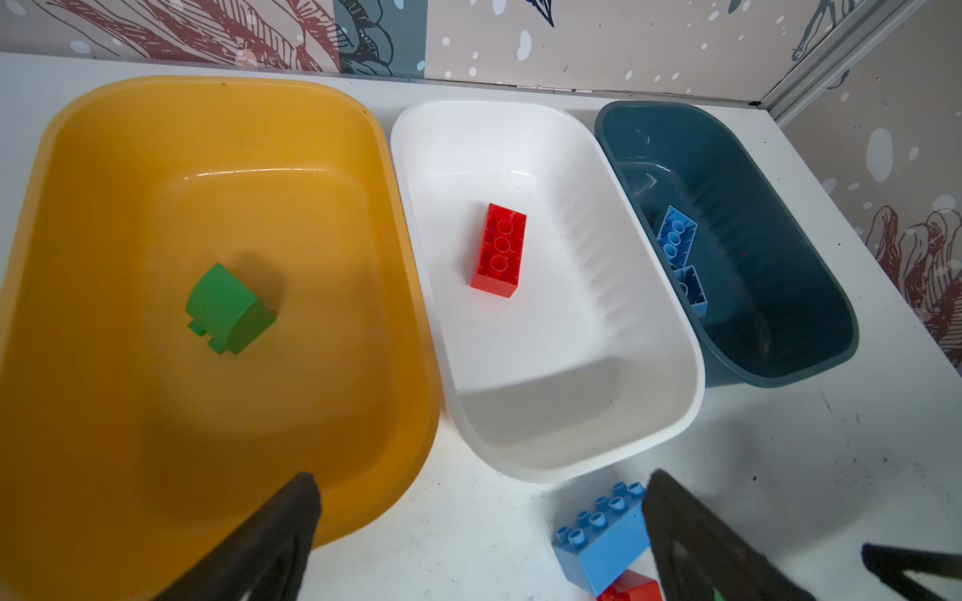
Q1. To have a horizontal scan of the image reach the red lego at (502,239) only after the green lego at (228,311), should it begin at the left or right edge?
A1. left

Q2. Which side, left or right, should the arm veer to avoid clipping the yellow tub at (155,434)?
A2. right

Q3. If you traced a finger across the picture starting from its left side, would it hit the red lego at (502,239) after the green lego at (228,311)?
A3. yes

